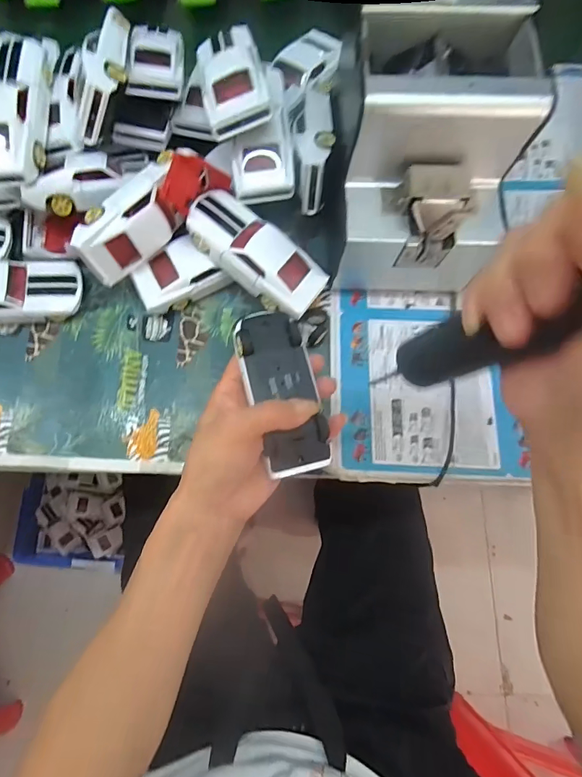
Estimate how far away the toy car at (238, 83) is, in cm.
33.9
